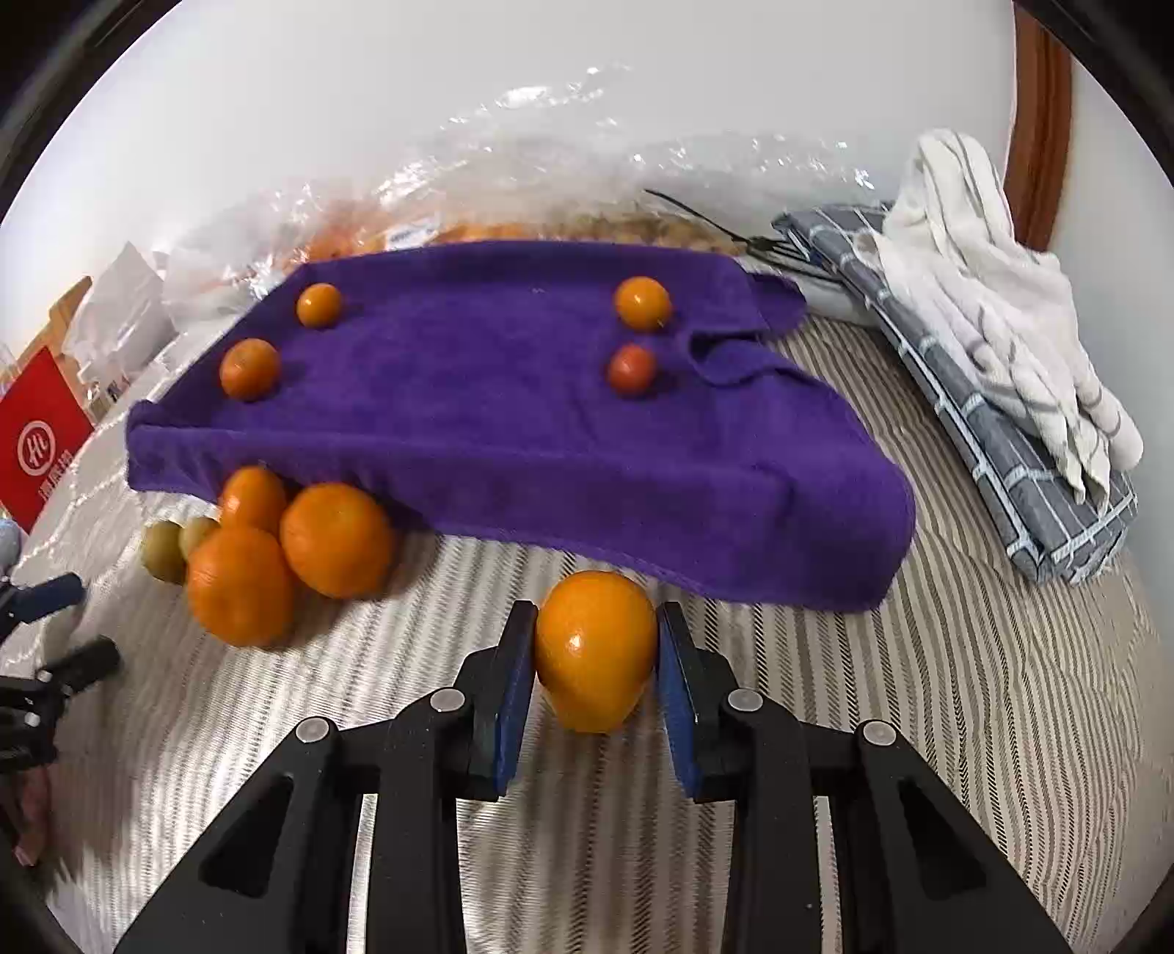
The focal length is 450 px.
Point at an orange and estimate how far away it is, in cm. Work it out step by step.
Pixel: (596, 621)
Endpoints: (535, 647), (655, 656)
Apparent span = √((655 − 535)² + (656 − 647)²) = 120 px
Actual span ≈ 2.9 cm
Distance = focal length × actual span / apparent span = 450 × 2.9 / 120 = 10.9 cm
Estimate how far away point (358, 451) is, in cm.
13.6
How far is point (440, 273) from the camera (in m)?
0.279
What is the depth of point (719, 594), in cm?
14.1
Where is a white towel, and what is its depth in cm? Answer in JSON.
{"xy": [935, 276], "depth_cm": 18.4}
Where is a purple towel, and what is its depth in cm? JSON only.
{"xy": [458, 395], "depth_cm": 20.5}
